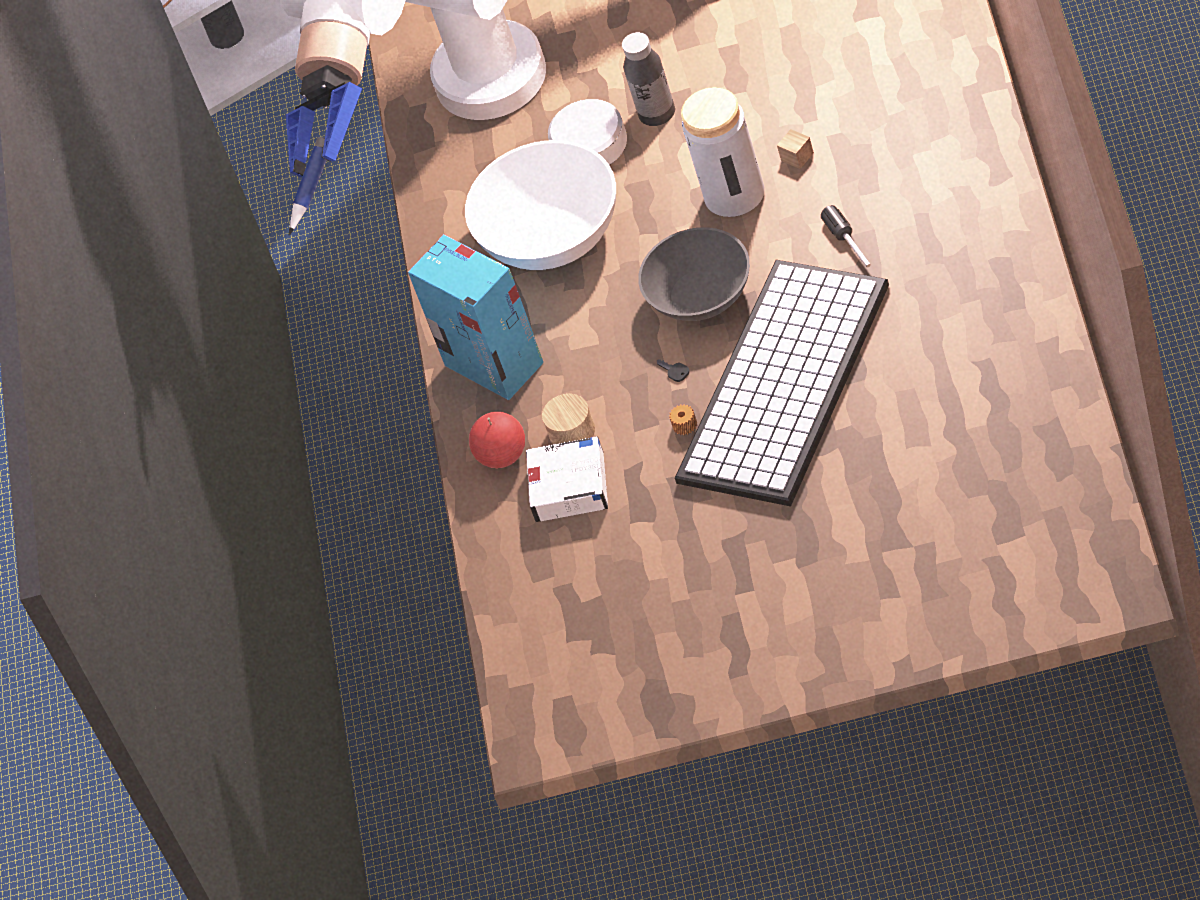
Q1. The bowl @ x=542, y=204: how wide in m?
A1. Roughly 0.16 meters.

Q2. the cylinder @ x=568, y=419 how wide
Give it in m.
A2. Roughly 0.05 meters.

